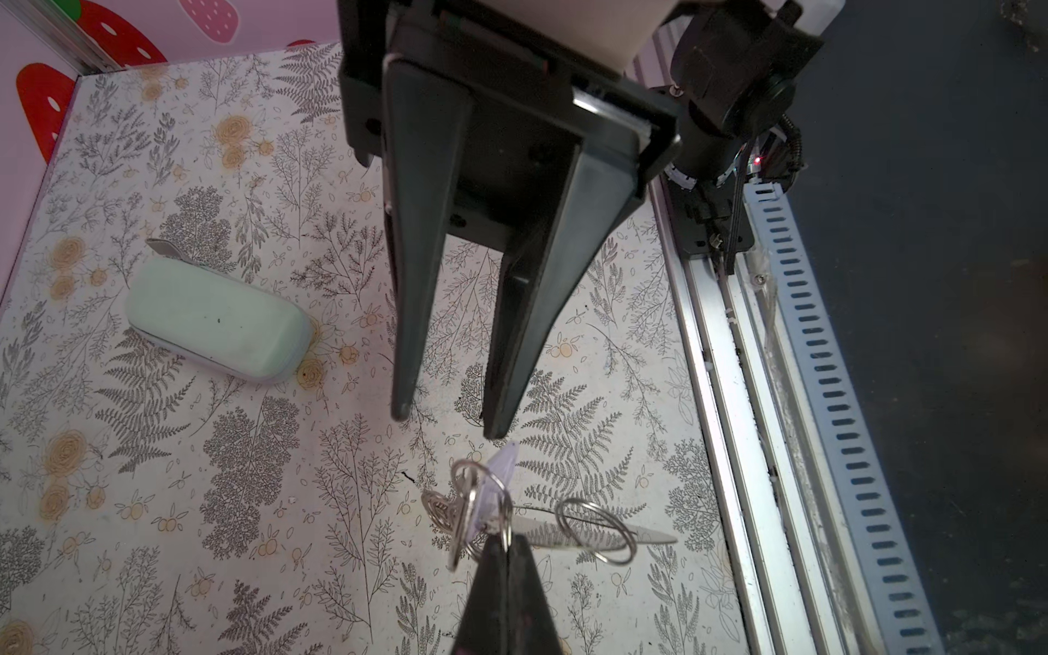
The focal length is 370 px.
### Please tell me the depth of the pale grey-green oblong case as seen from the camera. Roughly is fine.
326 millimeters

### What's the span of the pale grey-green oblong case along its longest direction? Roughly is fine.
175 millimeters

